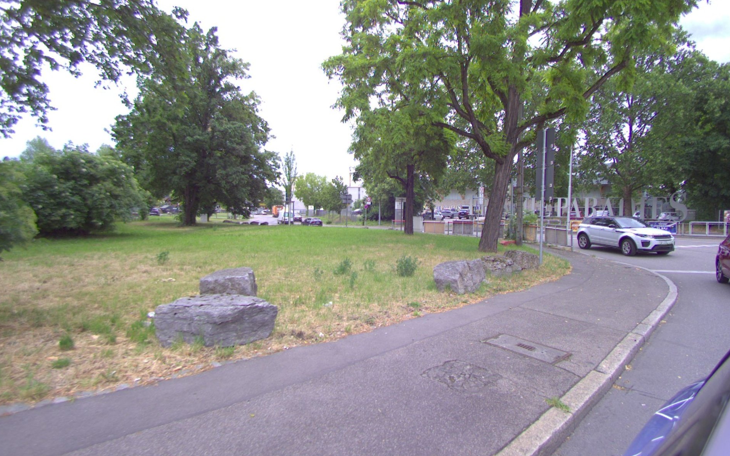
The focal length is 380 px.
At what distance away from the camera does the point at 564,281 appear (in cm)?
892

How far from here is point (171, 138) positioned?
25241 mm

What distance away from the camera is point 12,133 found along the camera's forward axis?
46.2ft

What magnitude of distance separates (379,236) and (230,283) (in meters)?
15.0

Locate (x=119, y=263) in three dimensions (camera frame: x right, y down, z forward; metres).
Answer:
(-5.65, 0.79, 8.75)

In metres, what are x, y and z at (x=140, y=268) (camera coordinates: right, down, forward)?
(-4.85, 0.84, 8.20)

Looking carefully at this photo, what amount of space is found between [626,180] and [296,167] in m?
27.5

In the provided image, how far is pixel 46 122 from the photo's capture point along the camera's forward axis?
46.4 feet

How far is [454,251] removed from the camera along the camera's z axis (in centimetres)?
1361

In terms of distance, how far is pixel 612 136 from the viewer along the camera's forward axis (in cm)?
3620

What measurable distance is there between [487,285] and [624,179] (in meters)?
31.4

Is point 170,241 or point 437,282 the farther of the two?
point 170,241

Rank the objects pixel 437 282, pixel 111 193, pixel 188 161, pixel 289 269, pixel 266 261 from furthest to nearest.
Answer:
pixel 188 161
pixel 111 193
pixel 266 261
pixel 289 269
pixel 437 282

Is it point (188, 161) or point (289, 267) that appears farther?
point (188, 161)

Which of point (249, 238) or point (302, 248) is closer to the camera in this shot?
point (302, 248)

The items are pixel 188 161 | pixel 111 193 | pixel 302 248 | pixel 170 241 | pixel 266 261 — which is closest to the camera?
pixel 266 261

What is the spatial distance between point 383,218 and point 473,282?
52309mm

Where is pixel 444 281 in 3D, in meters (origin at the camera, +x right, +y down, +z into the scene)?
(1.39, 0.89, 6.66)

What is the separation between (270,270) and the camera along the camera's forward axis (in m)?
8.24

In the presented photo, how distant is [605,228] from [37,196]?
2479cm

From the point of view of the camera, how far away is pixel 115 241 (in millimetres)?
15001

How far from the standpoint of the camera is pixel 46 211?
51.1 feet

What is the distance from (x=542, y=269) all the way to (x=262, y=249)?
8361 millimetres
